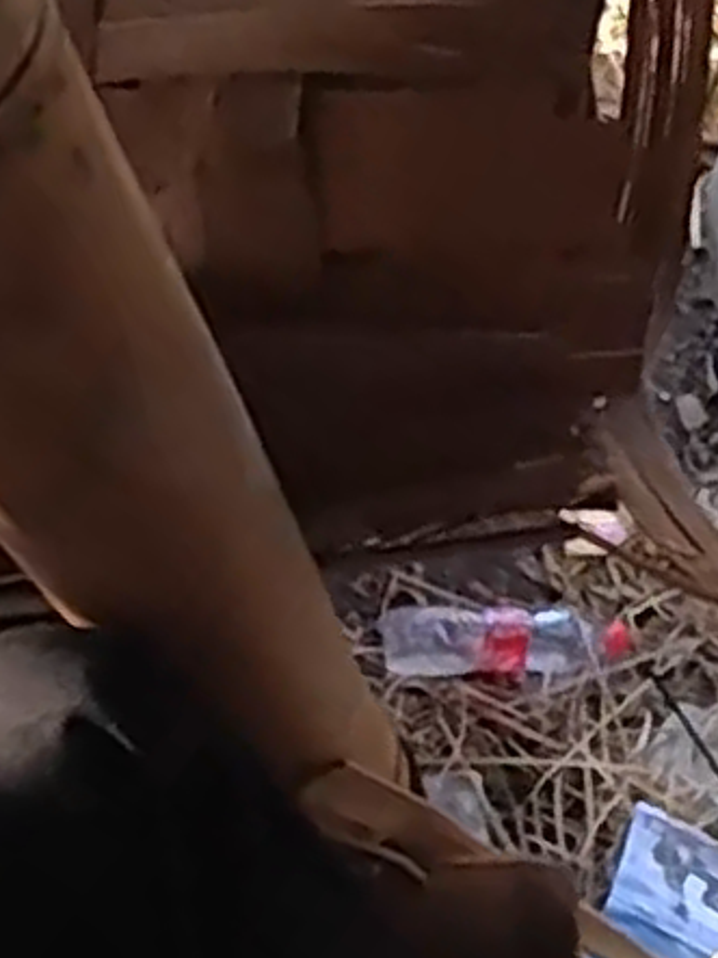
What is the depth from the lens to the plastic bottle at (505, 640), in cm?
129.5
